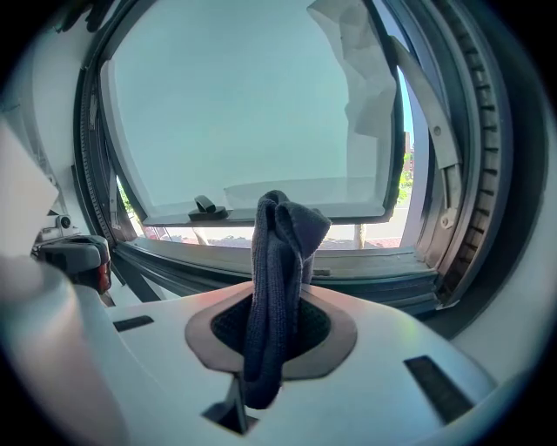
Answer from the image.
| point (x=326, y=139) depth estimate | 19.2 centimeters |
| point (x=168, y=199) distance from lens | 35.5 centimeters |
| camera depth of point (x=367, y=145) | 17.5 centimeters |
